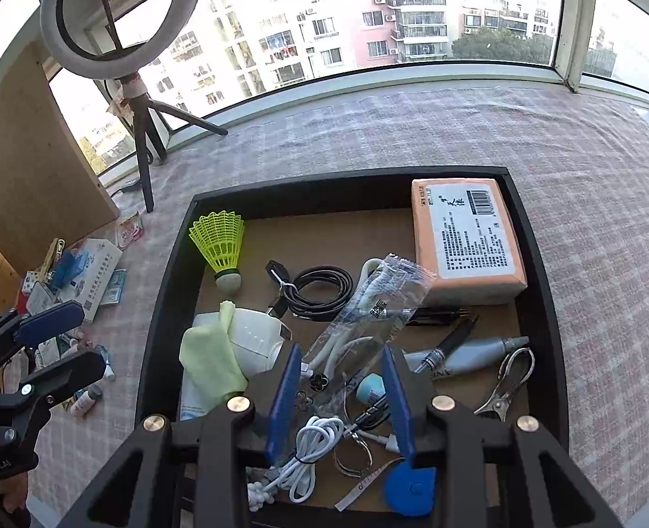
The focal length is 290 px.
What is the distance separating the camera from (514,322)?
21.2 cm

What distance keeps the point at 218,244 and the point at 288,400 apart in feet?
0.722

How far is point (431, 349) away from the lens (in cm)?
20.8

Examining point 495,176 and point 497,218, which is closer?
point 497,218

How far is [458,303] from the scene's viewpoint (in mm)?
217

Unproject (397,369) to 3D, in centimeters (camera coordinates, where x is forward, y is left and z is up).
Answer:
(9.6, -2.5, -3.7)

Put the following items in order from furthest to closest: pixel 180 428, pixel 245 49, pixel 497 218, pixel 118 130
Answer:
pixel 118 130, pixel 245 49, pixel 497 218, pixel 180 428

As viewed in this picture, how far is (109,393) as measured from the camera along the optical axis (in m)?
0.267

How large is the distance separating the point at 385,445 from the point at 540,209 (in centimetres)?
29.2

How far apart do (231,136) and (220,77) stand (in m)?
0.119

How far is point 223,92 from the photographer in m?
0.451

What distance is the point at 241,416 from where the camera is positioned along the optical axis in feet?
0.236

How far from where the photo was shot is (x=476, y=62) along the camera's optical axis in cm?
41.1

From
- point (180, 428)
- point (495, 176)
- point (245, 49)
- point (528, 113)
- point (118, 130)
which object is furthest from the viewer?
point (118, 130)

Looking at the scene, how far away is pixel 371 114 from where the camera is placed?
0.400 m

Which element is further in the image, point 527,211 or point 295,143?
point 295,143

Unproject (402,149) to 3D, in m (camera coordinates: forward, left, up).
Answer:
(0.345, -0.099, 0.148)

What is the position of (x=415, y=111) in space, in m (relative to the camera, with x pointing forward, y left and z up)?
(0.385, -0.136, 0.234)

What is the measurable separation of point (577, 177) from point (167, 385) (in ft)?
1.793

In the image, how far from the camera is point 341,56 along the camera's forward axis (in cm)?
41.7

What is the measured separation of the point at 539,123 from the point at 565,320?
0.329 metres

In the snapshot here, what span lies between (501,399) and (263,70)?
0.567 metres

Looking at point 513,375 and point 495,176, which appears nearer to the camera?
point 513,375
